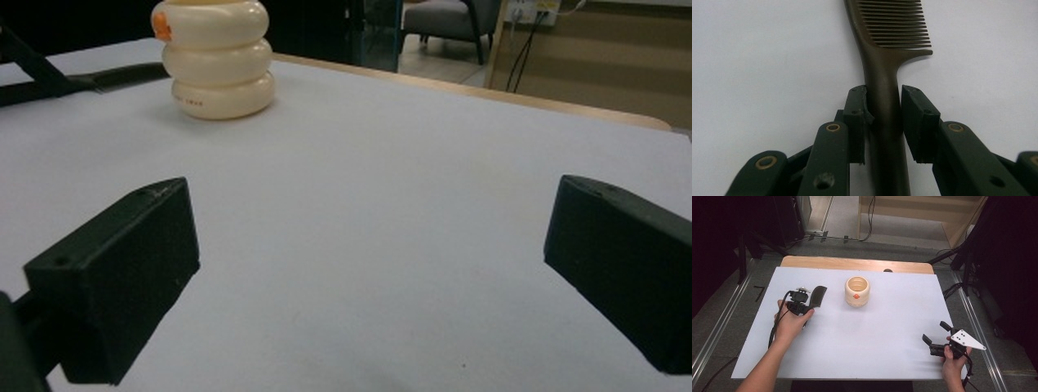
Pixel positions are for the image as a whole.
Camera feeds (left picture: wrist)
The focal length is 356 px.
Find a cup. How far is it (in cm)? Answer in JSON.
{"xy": [216, 63], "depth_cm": 31.0}
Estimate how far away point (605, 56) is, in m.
1.204
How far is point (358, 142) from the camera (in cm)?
30.6
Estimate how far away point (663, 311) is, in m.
0.065
